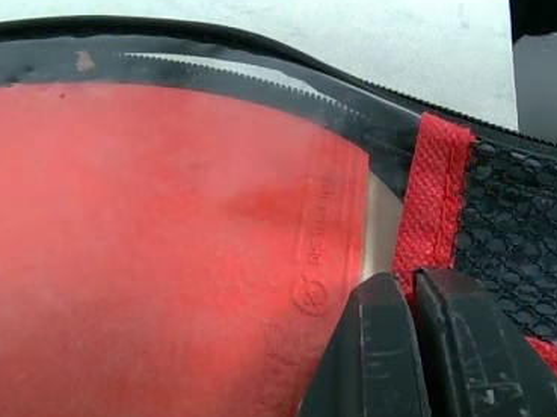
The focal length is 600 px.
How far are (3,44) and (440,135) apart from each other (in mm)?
102

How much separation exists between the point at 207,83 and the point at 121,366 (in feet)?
0.218

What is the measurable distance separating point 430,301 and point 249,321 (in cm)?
3.4

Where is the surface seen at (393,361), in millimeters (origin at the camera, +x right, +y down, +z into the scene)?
(13, 18, 68)

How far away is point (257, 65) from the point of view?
5.44 inches

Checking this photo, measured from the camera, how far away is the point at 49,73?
14.3 cm

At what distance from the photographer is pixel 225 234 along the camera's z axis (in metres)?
0.114

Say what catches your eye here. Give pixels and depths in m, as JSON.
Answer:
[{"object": "table tennis paddle", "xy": [94, 313], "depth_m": 0.106}]

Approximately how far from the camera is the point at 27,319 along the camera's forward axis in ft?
0.348

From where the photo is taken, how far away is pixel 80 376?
99mm

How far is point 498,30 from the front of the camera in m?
0.187

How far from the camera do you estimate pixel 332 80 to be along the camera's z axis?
0.132 m

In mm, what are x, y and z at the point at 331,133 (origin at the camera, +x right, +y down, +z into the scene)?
(11, -16, 125)

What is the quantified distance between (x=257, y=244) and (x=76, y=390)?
0.128 ft

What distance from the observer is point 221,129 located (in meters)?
0.130
